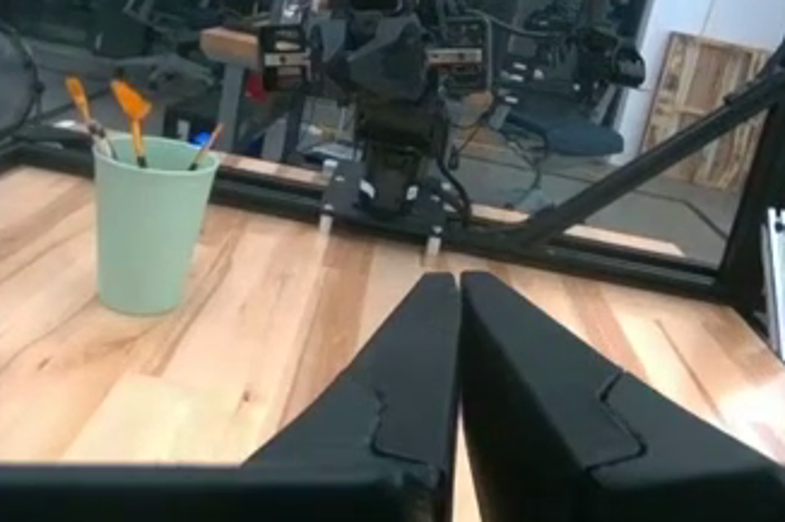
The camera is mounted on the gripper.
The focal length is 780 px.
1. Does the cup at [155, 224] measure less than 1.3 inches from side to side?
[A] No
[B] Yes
A
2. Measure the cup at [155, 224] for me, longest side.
5 inches
